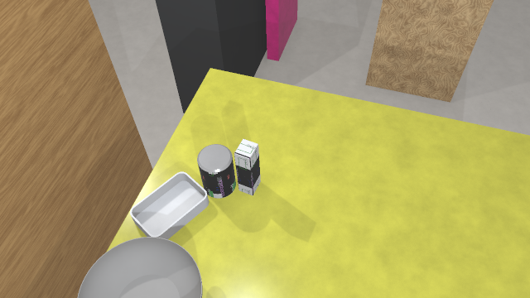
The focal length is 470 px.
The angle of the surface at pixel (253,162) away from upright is 0°.
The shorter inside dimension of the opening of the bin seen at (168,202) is 9 centimetres.
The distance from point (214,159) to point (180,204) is 14 centimetres.
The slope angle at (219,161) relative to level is 0°.
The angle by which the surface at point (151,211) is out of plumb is 89°.
